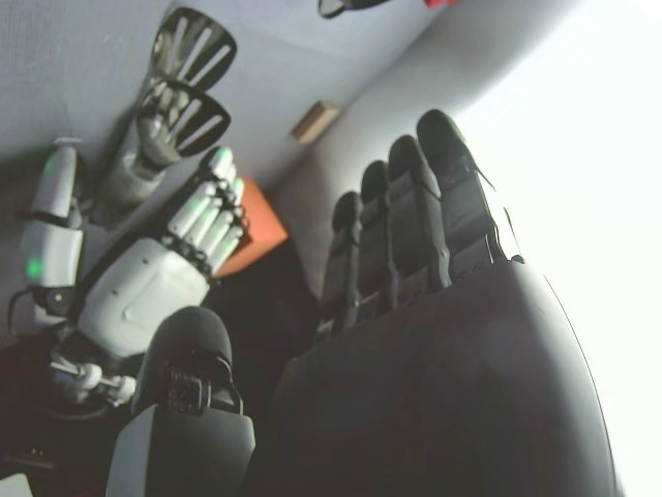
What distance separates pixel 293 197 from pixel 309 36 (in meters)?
0.300

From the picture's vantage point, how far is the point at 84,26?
0.178m

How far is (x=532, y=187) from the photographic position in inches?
16.20

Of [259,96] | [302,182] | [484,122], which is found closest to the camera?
[259,96]

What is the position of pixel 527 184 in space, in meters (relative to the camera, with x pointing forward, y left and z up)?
(0.412, -0.209, 0.096)

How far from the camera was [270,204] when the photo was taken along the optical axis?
0.596 m

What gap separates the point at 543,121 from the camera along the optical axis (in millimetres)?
380

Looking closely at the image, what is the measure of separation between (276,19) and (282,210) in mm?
357

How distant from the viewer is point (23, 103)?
7.67 inches

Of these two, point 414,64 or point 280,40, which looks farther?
point 414,64

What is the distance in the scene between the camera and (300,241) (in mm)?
603

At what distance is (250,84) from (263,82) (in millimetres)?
13

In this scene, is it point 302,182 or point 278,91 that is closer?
point 278,91

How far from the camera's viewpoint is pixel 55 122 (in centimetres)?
22.1

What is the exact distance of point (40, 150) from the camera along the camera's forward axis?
0.769 ft

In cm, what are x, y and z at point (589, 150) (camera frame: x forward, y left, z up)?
(37.2, -25.8, 12.5)

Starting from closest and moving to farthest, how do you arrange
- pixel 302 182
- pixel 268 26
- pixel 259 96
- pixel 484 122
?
pixel 268 26
pixel 259 96
pixel 484 122
pixel 302 182

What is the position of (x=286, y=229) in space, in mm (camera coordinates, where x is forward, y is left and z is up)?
(608, 122, 63)

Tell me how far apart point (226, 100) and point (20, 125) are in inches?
5.80

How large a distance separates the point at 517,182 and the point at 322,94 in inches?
10.03

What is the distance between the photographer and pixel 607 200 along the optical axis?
38.3cm

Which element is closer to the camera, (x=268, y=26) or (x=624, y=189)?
(x=268, y=26)

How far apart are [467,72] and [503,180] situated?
13.2cm
